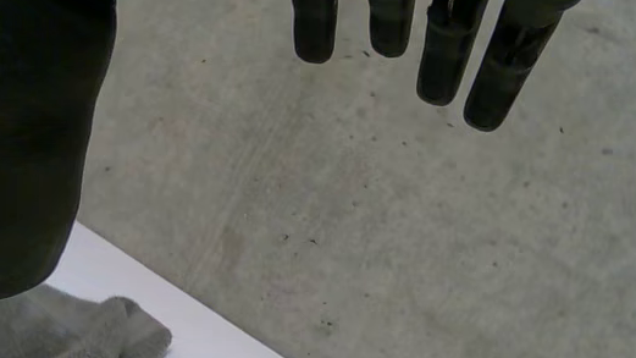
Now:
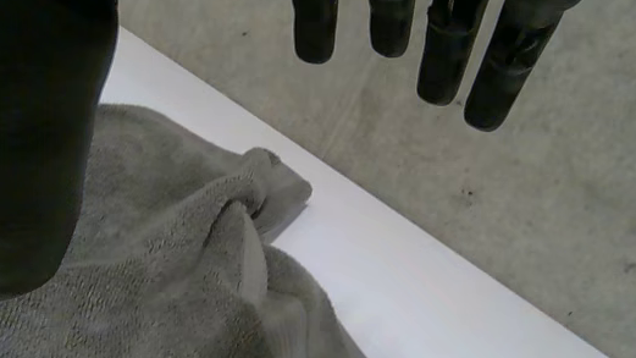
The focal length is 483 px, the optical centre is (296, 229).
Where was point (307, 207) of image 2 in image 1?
[167, 353]
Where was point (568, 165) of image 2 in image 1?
[409, 297]
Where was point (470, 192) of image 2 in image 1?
[329, 322]
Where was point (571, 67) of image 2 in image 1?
[403, 213]
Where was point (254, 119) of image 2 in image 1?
[117, 252]
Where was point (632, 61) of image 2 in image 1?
[449, 210]
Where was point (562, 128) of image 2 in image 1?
[401, 265]
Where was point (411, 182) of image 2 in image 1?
[275, 314]
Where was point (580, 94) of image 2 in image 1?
[412, 236]
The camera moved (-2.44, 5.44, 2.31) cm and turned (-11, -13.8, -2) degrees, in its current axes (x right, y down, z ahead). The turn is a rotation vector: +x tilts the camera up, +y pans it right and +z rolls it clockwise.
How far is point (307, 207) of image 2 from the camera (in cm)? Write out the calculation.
Match in image 1: (167, 353)
Lens distortion: small
Corrected for the turn = (167, 353) rotated by (11, 13.8, 2) degrees = (286, 253)
Parallax in y = 253 - 207 = 46 px
Pixels from centre = 253 - 229 = 24 px
Depth = (focal length * move down - pixels from centre * move ahead) / parallax = (483 * 5.44 - 24 * 2.31) / 46 = (2627.52 - 55.44) / 46 = 2572.08 / 46 = 55.9 cm
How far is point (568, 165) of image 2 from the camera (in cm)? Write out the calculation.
Match in image 1: (409, 297)
Lens distortion: small
Corrected for the turn = (409, 297) rotated by (11, 13.8, 2) degrees = (539, 212)
Parallax in y = 212 - 165 = 47 px
Pixels from centre = 212 - 229 = -17 px
Depth = (focal length * move down - pixels from centre * move ahead) / parallax = (483 * 5.44 - (-17) * 2.31) / 47 = (2627.52 - (-39.27)) / 47 = 2666.79 / 47 = 56.7 cm
